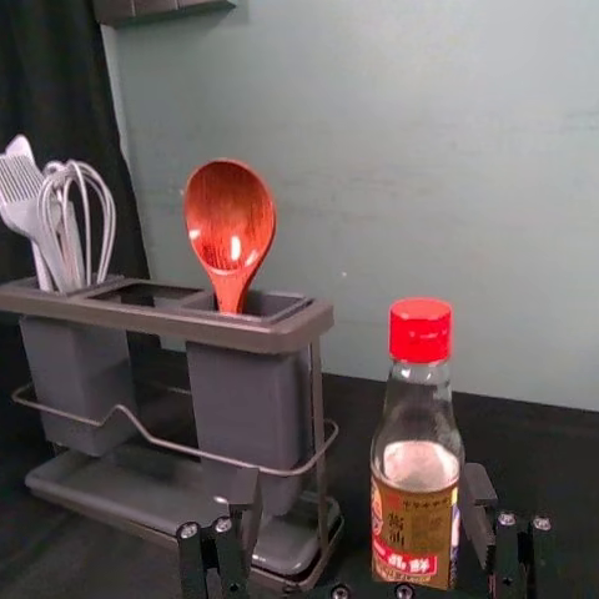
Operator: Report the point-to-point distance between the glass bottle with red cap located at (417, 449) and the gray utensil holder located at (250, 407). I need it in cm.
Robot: About 9.1 cm.
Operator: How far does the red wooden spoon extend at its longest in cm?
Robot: Best guess, 8.7 cm.
